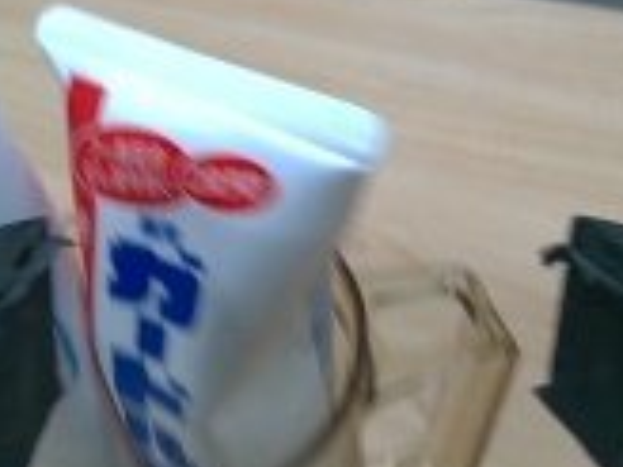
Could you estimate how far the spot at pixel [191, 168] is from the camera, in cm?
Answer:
10.9 centimetres
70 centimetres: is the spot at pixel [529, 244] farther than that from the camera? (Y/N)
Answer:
N
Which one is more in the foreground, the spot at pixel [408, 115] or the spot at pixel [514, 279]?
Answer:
The spot at pixel [514, 279]
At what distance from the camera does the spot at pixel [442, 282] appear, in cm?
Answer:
28.4 centimetres
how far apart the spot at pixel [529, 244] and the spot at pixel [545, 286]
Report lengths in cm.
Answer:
2.0 centimetres
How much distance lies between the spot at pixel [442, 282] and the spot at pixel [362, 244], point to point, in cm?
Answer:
3.2 centimetres
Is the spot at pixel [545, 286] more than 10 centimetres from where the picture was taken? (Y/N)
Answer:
Y
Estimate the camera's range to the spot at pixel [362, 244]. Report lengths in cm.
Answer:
29.8 centimetres
